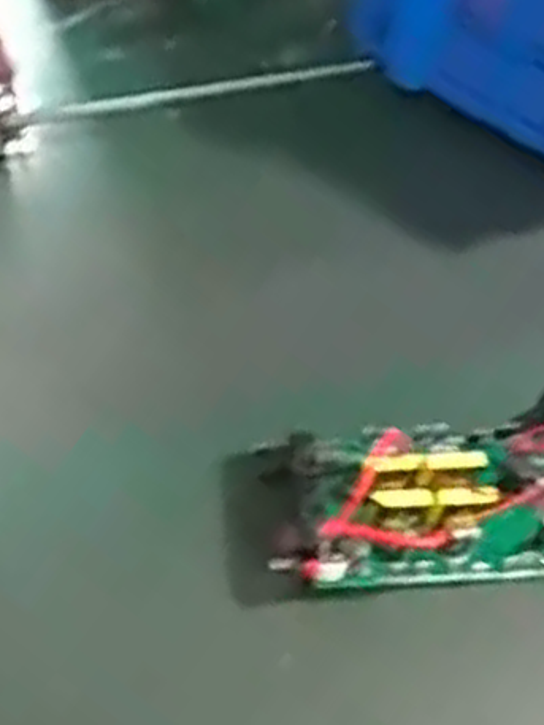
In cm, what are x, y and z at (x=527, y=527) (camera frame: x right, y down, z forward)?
(18.6, 12.1, 85.8)

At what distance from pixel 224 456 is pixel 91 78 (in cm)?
47.1

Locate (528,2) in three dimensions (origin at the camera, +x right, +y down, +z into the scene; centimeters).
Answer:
(21.7, -30.5, 104.3)

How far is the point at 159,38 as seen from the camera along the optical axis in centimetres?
119.6

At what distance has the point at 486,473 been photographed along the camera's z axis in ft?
2.830

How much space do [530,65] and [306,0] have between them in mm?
311

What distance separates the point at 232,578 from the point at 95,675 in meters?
0.122

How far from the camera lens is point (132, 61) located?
117.7cm

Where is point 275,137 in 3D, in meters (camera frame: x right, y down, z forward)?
(0.002, -0.223, 1.188)

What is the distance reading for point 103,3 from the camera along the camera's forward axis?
1218mm

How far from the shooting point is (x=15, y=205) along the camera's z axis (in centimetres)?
109.2

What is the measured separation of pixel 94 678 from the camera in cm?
81.8

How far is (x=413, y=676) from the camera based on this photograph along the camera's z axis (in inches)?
34.01

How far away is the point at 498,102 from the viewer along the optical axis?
110.3cm

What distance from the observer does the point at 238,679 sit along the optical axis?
32.30 inches
